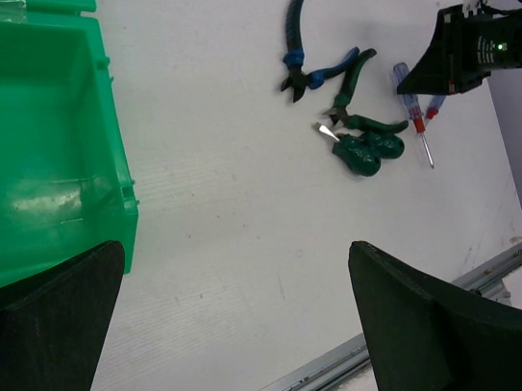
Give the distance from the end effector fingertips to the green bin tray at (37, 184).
about 21.3 cm
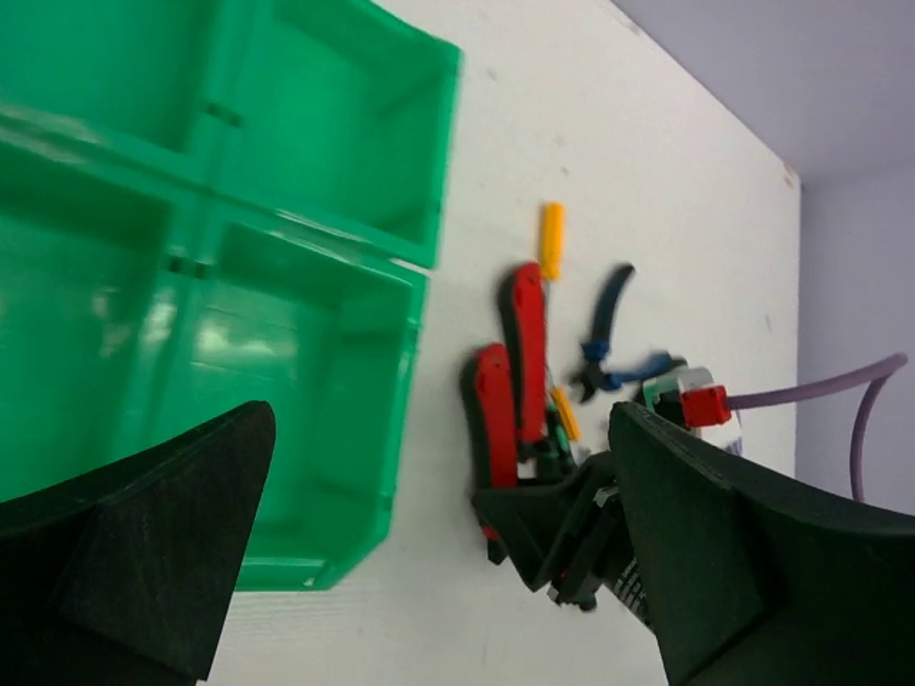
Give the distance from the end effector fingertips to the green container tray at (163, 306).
about 13.9 cm
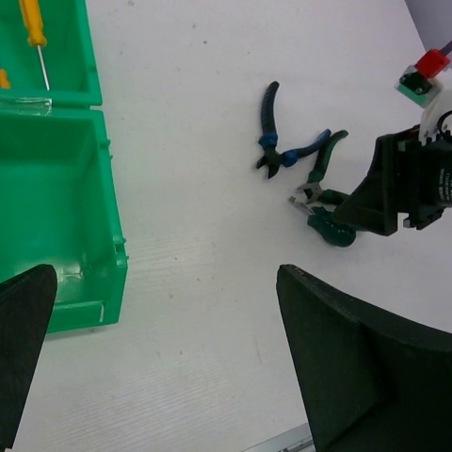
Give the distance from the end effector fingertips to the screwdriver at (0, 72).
about 31.4 cm
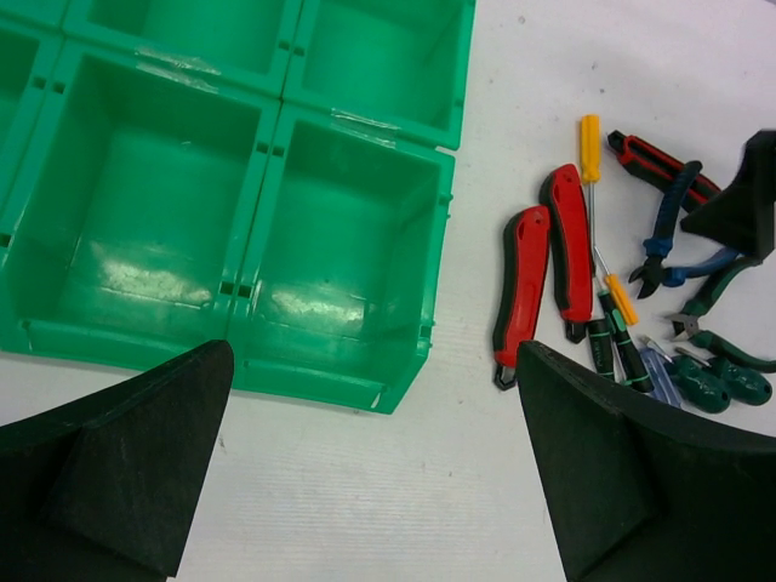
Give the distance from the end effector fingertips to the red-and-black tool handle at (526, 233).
about 28.5 cm
